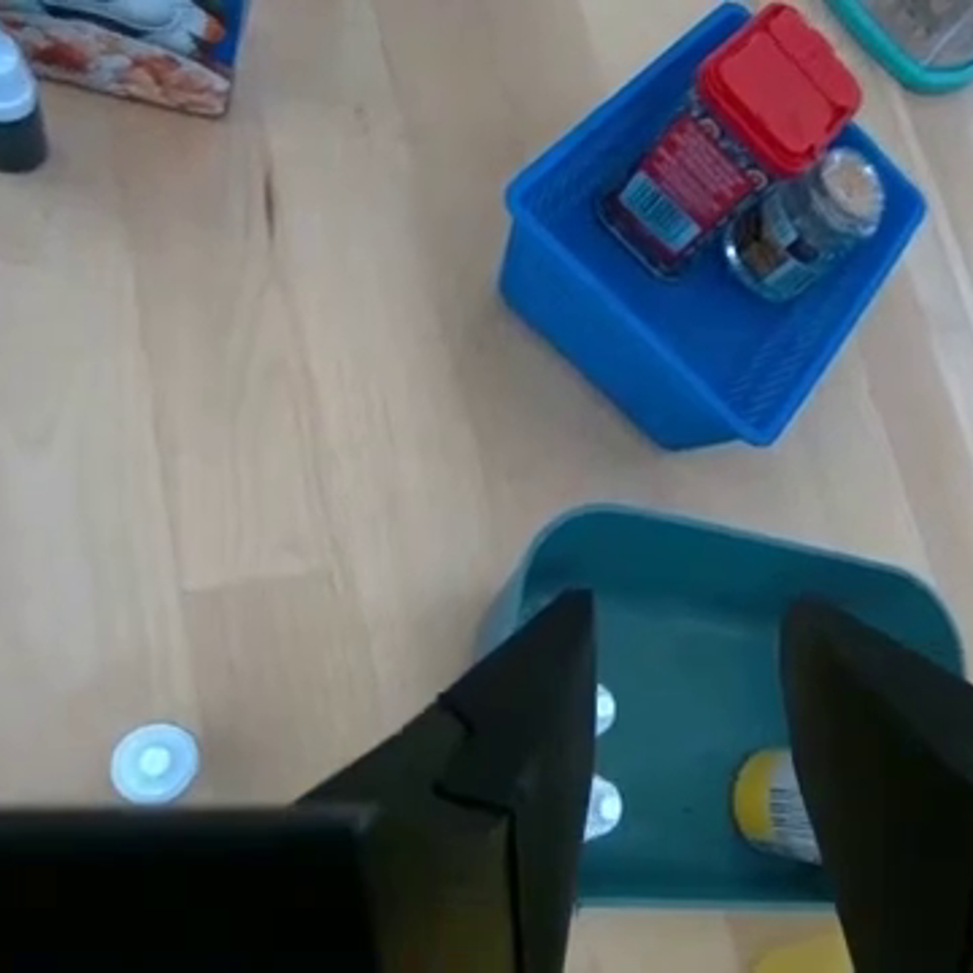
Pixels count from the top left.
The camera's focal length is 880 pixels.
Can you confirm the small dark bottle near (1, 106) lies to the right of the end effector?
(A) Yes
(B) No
B
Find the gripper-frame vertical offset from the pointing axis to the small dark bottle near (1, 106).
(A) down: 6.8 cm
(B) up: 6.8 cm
B
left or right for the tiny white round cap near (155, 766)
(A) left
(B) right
A
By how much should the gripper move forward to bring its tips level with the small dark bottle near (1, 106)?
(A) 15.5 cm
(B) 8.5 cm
A
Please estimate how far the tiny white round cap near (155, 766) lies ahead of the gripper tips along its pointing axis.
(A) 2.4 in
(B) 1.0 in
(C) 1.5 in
A
